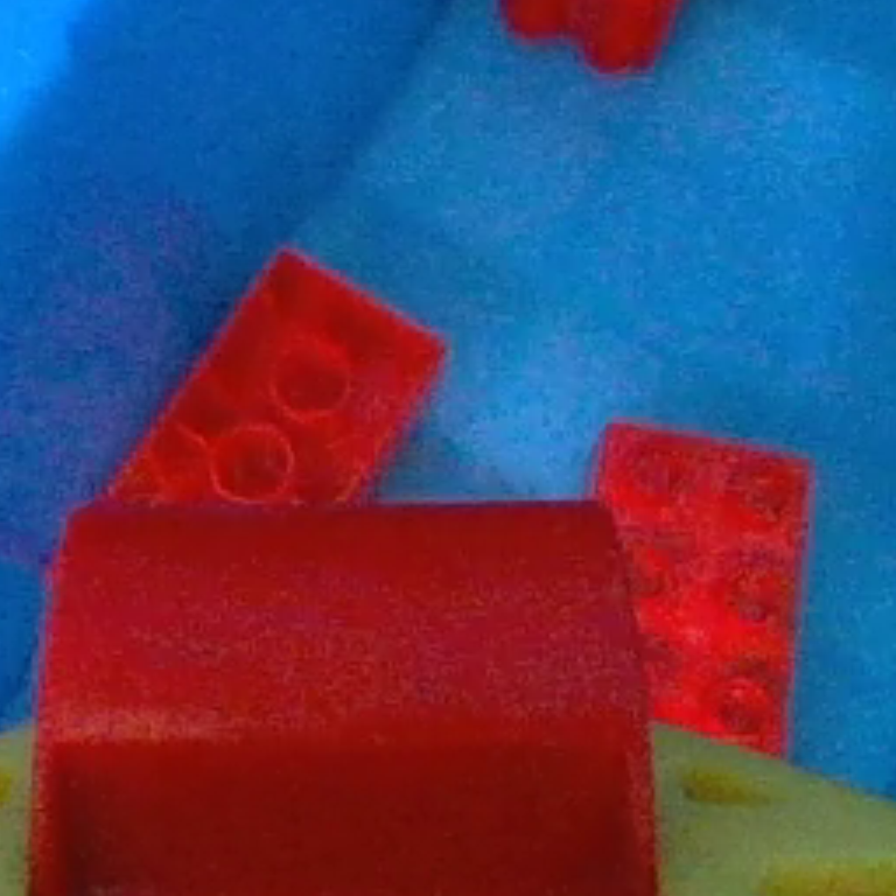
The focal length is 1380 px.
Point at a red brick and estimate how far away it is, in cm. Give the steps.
Location: (341, 726)
Opposite edges: (33, 805), (652, 805)
Span in pixels = 652 − 33 = 619 px
True span ≈ 3.2 cm
Distance = focal length × true span ÷ span in pixels = 1380 × 3.2 ÷ 619 = 7.1 cm
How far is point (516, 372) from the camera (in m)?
0.235
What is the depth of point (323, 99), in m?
0.220
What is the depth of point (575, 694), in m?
0.070
